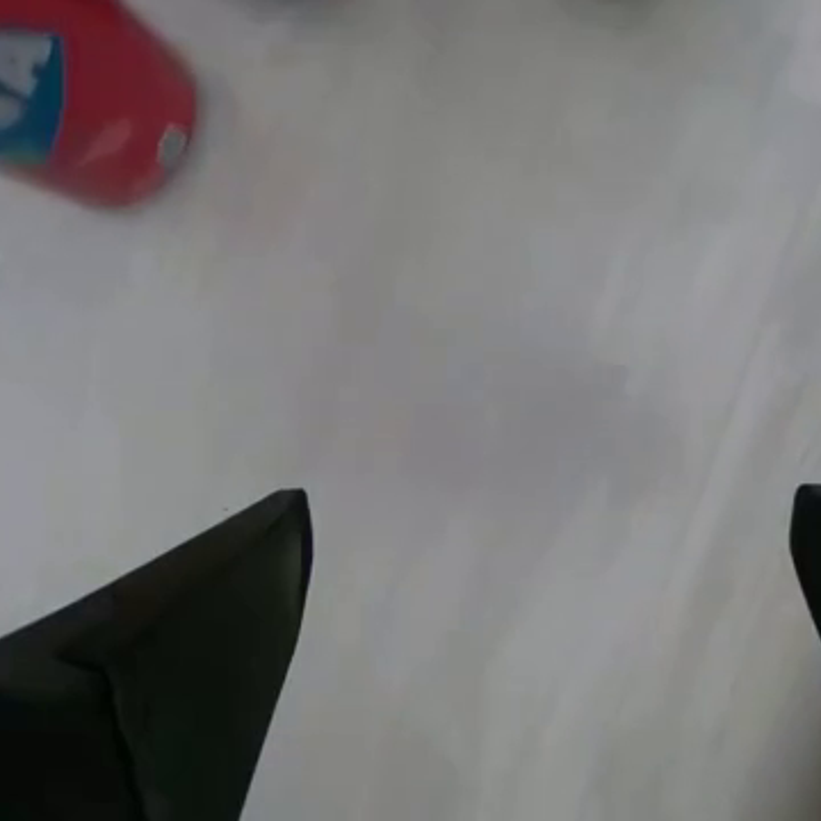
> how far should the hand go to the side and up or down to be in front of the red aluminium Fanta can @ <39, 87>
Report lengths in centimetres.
left: 11.7 centimeters, then up: 6.7 centimeters
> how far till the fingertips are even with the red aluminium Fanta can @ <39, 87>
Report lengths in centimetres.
9.8 centimeters
